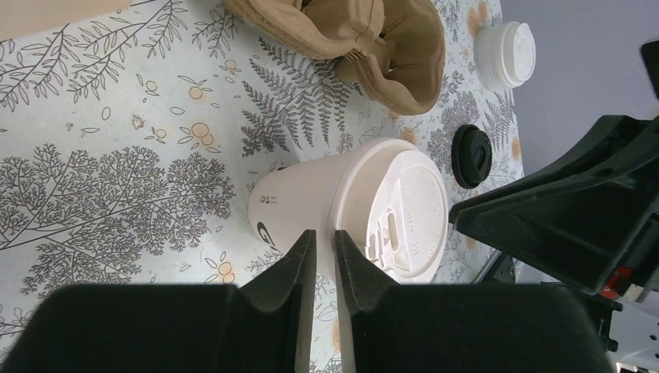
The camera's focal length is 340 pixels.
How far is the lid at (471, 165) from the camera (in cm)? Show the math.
Physical size ≈ 8.6 cm
Opposite edges: (471, 125), (471, 188)
Apparent size = 188 - 125 = 63 px
Depth = focal length * physical size / apparent size = 340 * 8.6 / 63 = 46.4 cm
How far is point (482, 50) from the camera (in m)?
0.470
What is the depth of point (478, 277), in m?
0.500
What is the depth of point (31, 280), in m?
0.165
